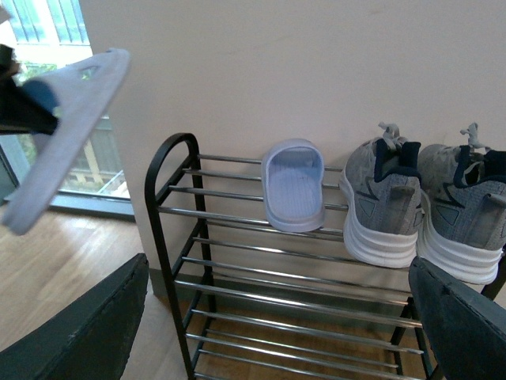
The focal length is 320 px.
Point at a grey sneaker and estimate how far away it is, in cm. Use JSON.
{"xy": [380, 177], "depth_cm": 32.6}
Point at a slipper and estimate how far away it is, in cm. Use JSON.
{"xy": [292, 165], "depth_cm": 50.8}
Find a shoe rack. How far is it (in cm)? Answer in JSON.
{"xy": [247, 330], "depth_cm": 84.0}
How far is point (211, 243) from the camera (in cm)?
68.6
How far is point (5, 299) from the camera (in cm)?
104.9
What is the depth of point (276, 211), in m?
0.42
